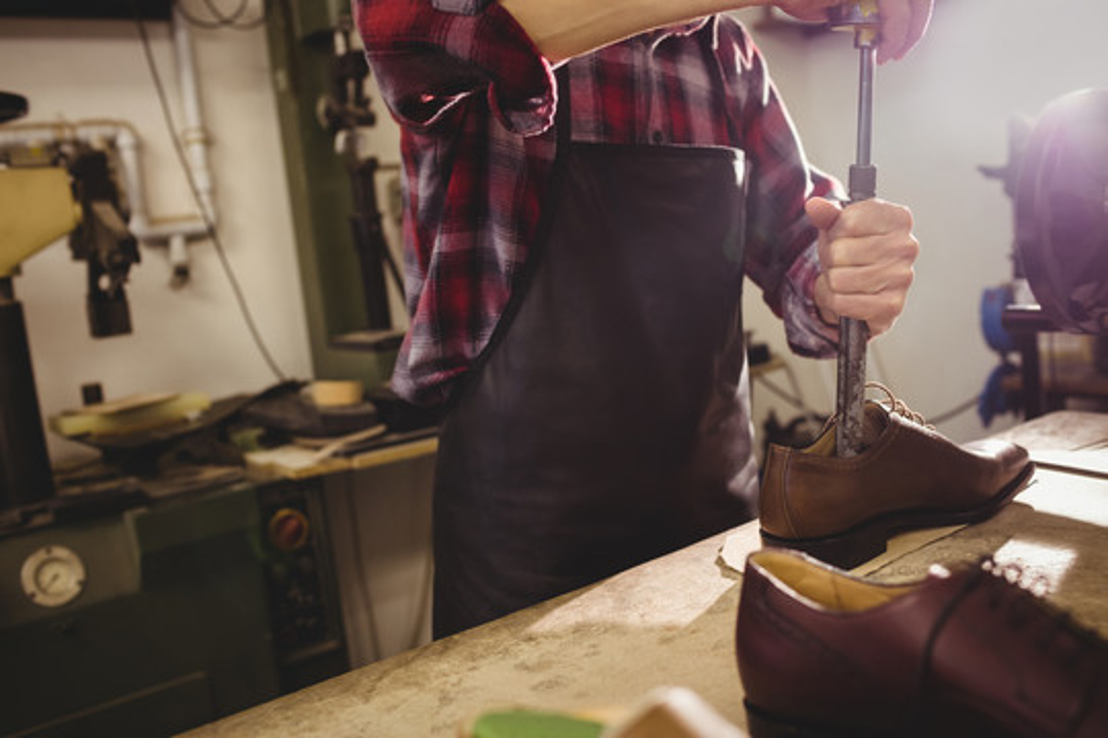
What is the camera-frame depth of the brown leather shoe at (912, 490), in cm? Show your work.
Edges: (764, 540), (1021, 446)
Actual size across the view ≈ 31.1 cm
Apparent size = √((1021 - 764)² + (540 - 446)²) = 274 px
Focal length ≈ 830 px
Distance = focal length · actual size / apparent size = 830 · 31.1 / 274 = 94.2 cm
